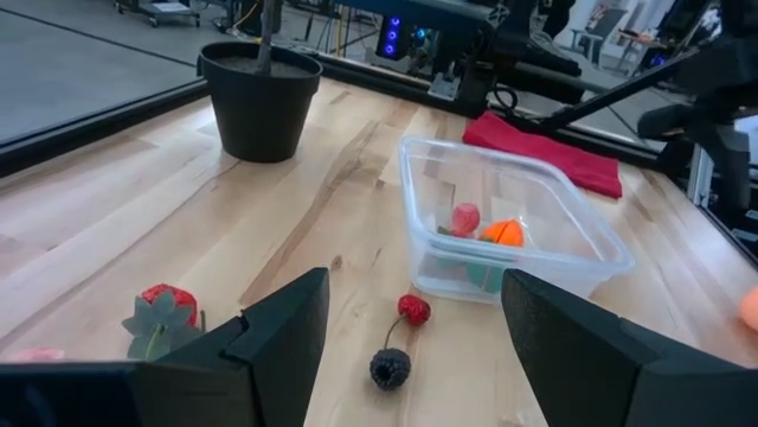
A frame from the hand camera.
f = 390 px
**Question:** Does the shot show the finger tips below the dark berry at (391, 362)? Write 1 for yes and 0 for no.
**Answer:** 0.

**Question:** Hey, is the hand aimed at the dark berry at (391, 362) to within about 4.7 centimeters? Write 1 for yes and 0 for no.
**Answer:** 0

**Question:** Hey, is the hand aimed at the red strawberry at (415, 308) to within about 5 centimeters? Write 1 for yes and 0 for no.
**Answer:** 0

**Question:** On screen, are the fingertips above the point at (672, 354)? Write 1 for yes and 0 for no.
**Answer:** 1.

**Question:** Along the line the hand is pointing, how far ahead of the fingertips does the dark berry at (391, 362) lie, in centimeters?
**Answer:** 8.6 centimeters.

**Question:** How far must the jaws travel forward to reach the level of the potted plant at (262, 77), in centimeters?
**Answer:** 27.1 centimeters.

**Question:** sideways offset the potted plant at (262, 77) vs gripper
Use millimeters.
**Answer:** Left by 120 millimeters.

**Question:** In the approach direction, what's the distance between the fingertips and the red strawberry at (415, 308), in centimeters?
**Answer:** 13.4 centimeters.

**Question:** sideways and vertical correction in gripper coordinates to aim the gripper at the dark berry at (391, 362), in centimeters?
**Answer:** Left by 0.5 centimeters; down by 10.1 centimeters.

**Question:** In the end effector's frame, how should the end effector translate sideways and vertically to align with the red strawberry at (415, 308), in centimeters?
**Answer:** Right by 1.2 centimeters; down by 9.6 centimeters.

